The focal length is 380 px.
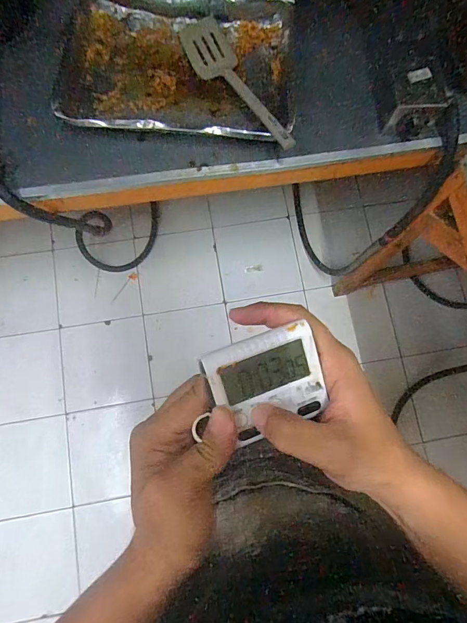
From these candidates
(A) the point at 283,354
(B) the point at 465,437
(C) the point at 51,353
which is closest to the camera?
(A) the point at 283,354

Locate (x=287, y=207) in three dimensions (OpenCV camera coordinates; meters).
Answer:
(0.209, -0.401, 1.473)

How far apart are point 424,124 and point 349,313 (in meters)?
0.837

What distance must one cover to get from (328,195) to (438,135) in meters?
0.796

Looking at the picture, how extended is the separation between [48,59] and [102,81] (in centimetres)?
8.6

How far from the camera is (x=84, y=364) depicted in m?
1.351

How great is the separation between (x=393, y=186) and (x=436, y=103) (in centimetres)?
80.4

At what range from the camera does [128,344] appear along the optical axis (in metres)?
1.377

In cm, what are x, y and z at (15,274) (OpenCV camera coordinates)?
(-80.1, -13.5, 140.9)

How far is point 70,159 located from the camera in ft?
2.151

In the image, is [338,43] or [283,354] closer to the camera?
[283,354]

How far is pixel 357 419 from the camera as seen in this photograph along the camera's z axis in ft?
0.739

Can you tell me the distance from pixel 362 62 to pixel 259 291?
0.852 metres

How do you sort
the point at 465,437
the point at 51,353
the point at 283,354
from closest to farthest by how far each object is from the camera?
the point at 283,354, the point at 465,437, the point at 51,353

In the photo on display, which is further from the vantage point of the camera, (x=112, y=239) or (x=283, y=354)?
(x=112, y=239)

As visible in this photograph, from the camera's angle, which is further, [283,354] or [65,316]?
[65,316]

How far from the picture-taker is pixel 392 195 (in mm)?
1404

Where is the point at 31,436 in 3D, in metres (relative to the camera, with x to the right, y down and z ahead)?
(-0.697, 0.432, 1.322)

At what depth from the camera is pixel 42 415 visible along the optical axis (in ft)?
4.375

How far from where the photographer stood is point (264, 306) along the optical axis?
251 mm

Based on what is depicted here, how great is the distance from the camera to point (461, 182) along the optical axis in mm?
668

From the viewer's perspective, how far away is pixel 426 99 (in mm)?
631

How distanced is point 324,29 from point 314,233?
86.6cm
